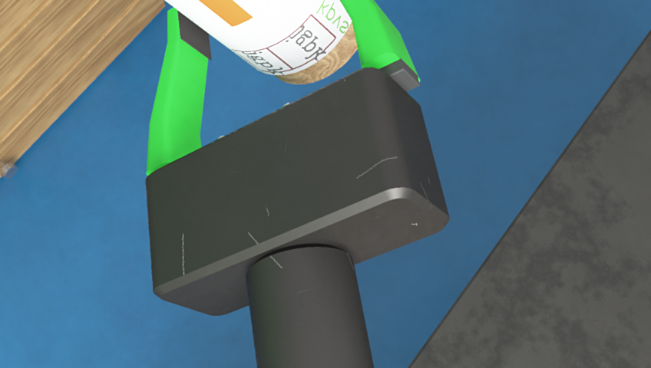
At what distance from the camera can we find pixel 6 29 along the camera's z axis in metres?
1.136

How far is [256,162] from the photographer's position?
331 mm

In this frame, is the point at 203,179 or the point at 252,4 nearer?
the point at 203,179

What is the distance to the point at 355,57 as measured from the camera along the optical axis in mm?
1418

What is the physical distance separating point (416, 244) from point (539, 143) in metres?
0.269

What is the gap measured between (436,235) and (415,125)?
3.290ft

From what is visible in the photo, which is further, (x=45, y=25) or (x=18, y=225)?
(x=18, y=225)

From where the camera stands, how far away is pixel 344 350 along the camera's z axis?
0.970 ft

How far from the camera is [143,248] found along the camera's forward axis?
1322 millimetres

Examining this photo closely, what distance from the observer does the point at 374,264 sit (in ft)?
4.281

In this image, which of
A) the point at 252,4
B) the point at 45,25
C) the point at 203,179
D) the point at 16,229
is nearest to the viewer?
the point at 203,179

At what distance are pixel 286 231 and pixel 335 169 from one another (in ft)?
0.098

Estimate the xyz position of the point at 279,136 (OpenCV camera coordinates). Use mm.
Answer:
(-19, -19, 329)

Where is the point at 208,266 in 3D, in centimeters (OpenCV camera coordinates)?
(-4.6, 3.3, 32.6)

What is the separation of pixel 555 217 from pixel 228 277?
15.49 inches

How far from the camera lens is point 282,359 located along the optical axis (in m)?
0.295

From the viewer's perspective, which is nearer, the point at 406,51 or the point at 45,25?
the point at 406,51

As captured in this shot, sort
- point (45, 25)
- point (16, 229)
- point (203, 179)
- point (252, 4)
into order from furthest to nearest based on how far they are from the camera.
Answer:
1. point (16, 229)
2. point (45, 25)
3. point (252, 4)
4. point (203, 179)

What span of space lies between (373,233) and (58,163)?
1150 mm

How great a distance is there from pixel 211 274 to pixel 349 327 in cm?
6.2

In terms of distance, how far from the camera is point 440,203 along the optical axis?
12.54 inches

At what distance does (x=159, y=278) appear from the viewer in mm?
337

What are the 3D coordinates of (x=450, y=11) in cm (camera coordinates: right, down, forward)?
(21.8, -30.3, 144.1)
